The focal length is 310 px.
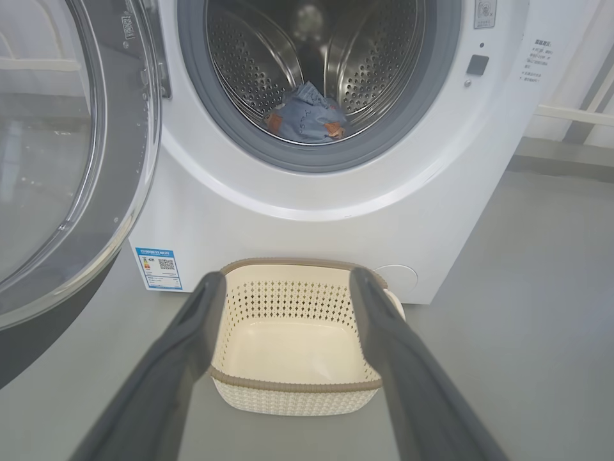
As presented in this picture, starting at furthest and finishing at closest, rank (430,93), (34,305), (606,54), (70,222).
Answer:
1. (606,54)
2. (430,93)
3. (70,222)
4. (34,305)

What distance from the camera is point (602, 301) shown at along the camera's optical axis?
72.6 centimetres

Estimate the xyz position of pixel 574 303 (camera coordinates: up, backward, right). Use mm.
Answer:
(-165, -712, 607)

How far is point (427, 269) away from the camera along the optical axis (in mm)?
567

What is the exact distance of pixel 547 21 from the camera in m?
0.329

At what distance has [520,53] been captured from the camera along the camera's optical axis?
0.349 meters

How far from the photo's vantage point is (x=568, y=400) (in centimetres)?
52.3

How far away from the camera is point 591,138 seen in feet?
4.682

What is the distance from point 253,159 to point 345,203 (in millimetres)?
157

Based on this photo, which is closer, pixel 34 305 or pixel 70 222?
pixel 34 305

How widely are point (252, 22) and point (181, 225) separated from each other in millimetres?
429

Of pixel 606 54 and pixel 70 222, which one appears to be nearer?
pixel 70 222

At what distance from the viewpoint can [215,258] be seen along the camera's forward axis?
533 mm

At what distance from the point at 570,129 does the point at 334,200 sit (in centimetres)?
156.9

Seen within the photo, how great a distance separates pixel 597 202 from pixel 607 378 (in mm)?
861

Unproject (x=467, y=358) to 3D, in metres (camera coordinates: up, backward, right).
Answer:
(-0.230, -0.571, 0.289)

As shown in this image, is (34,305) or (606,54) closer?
(34,305)

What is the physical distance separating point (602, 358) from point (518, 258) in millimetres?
285

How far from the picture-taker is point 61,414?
0.427m

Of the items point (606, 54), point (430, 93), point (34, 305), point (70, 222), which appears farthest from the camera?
point (606, 54)

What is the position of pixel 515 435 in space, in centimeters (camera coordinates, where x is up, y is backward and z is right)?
(-31.0, -47.2, 31.4)

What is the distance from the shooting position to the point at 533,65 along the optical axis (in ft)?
1.173

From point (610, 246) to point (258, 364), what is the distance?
1.066 meters
